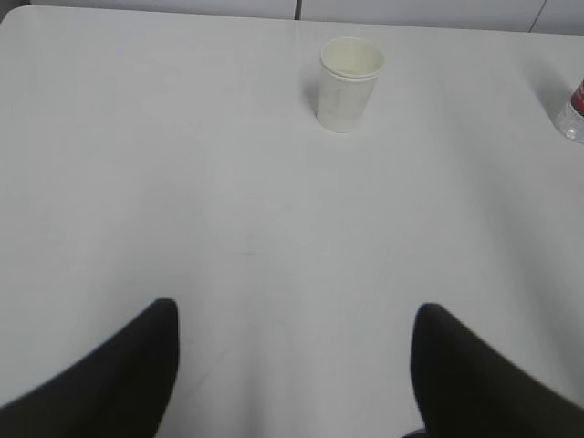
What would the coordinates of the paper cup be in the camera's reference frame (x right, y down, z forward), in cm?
6.8, -16.0, 51.1
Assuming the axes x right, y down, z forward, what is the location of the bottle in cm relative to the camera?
32.8, -10.1, 53.3
